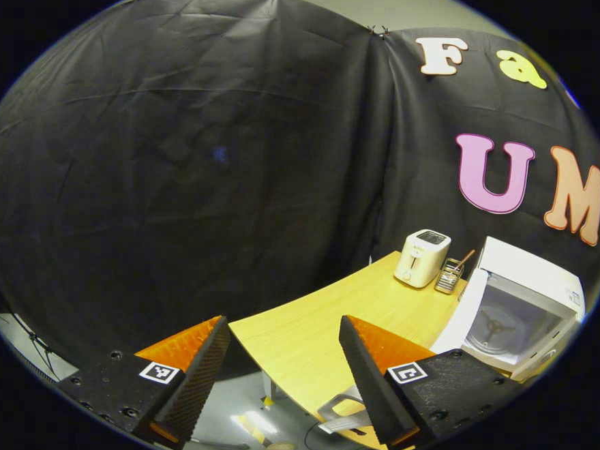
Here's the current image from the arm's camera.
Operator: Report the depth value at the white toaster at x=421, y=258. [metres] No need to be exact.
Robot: 0.57 metres
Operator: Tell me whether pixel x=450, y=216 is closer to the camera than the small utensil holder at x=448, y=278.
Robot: no
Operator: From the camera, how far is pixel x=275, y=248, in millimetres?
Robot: 628 millimetres
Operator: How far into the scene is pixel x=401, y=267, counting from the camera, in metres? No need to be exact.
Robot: 0.63 metres
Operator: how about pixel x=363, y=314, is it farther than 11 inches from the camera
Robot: yes
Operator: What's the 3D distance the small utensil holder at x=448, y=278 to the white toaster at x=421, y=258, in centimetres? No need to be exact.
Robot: 14 centimetres
